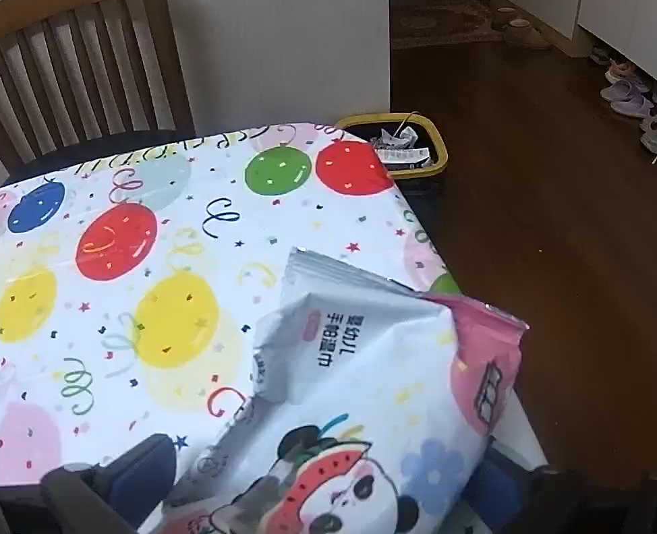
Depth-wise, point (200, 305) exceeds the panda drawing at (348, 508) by 9 cm.
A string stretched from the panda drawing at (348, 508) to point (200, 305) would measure 11 cm.
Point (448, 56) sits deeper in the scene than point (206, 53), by 103 cm.
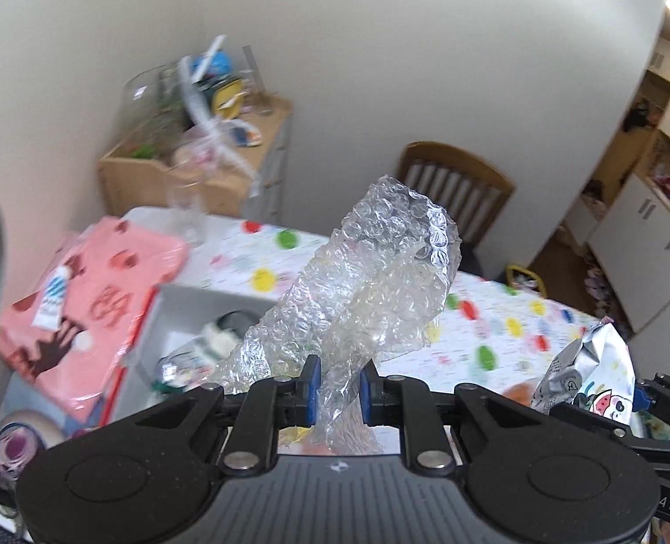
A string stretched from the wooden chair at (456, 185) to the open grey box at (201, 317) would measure 108 cm.
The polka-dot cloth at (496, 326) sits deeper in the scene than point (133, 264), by 10 cm.
